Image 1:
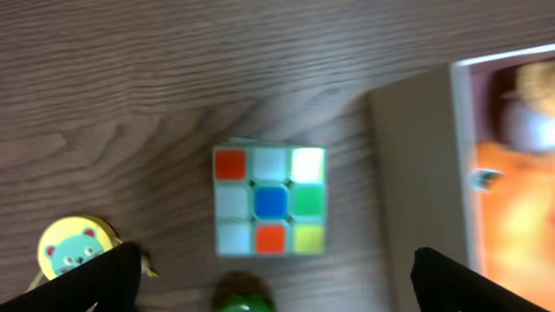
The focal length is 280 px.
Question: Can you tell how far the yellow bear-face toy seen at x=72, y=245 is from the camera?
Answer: 0.185m.

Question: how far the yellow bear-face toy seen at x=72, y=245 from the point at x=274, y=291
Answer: 0.141m.

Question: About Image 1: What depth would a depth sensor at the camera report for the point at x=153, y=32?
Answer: 0.183m.

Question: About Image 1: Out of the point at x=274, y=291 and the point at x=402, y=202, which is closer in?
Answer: The point at x=402, y=202.

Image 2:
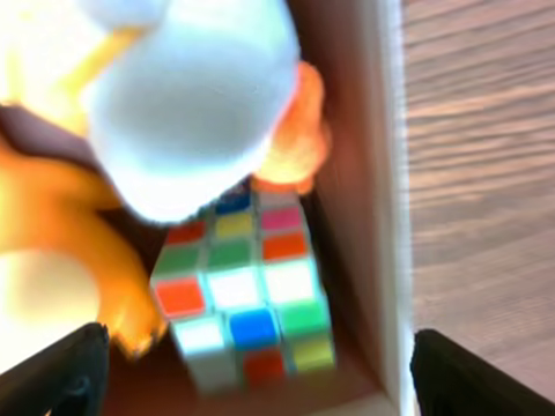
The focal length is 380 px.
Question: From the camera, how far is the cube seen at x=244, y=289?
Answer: 0.130m.

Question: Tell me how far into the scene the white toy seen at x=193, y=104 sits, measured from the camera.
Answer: 0.103m.

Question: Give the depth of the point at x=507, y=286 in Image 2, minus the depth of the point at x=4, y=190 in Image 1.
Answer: 0.049m.

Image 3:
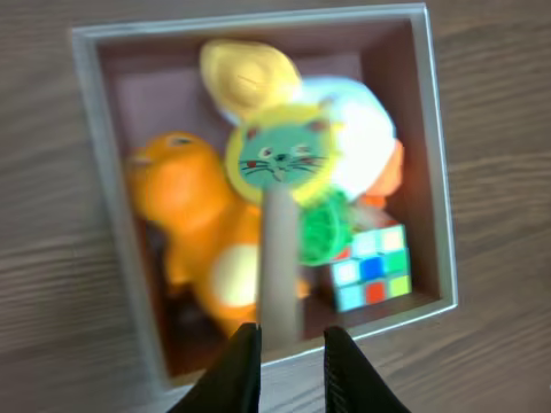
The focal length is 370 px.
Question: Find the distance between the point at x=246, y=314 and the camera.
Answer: 0.235m.

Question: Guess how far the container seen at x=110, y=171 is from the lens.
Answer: 0.201m.

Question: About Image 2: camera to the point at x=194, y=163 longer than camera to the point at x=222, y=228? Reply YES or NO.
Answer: NO.

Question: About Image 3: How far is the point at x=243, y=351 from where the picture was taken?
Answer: 0.078m.

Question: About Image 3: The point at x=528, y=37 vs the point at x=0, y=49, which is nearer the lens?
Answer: The point at x=0, y=49.

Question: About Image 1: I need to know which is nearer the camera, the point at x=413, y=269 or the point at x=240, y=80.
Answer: The point at x=413, y=269.

